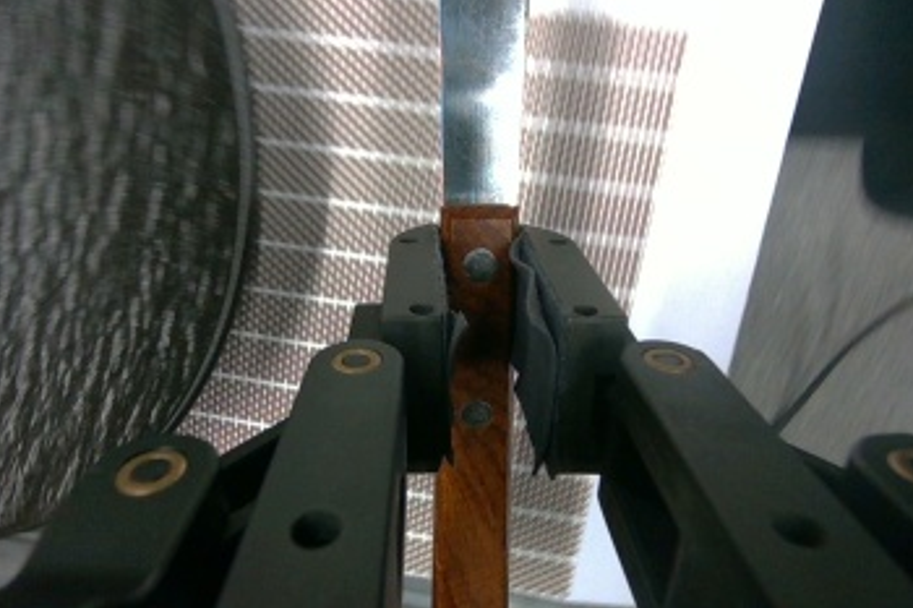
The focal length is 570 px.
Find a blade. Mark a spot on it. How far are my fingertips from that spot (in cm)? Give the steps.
Where the fingertips would meet: at (488, 307), depth ≈ 11.2 cm
Blade: at (478, 150), depth ≈ 10.1 cm
Ahead = object depth - fingertip depth = 10.1 - 11.2 = -1.1 cm
Right of the fingertips ≈ -0.3 cm
Down from the fingertips ≈ -2.8 cm
Total distance = sqrt(ahead^2 + right^2 + down^2) = sqrt((-1.1)^2 + (-0.3)^2 + (-2.8)^2) = 3.0 cm
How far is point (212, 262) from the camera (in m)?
0.130
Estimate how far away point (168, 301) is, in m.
0.137
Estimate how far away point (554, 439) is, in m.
0.083
